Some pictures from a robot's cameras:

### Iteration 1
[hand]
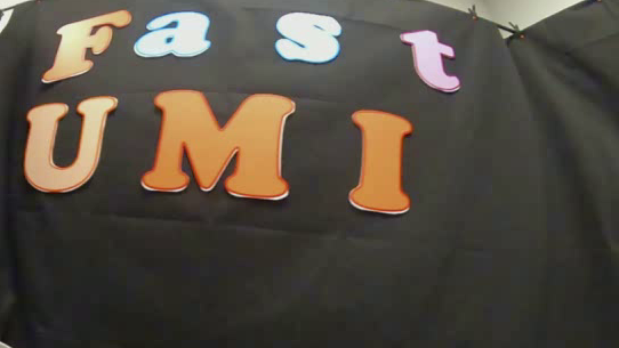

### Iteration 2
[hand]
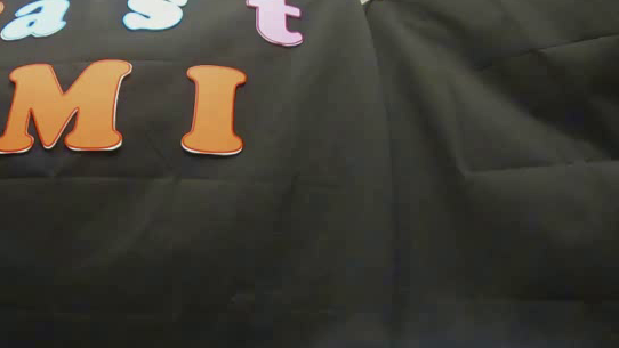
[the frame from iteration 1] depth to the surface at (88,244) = 96.6 centimeters.
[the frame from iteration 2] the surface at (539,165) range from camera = 86.1 centimeters.
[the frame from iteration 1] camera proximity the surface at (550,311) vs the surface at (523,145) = The surface at (550,311).
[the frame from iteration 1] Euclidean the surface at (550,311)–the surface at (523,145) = 63.3 centimeters.
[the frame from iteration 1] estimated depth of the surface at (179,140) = 106.4 centimeters.
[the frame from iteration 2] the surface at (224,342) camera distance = 96.9 centimeters.
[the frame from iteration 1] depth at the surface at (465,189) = 107.7 centimeters.
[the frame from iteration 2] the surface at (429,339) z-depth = 96.5 centimeters.
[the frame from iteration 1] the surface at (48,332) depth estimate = 88.0 centimeters.
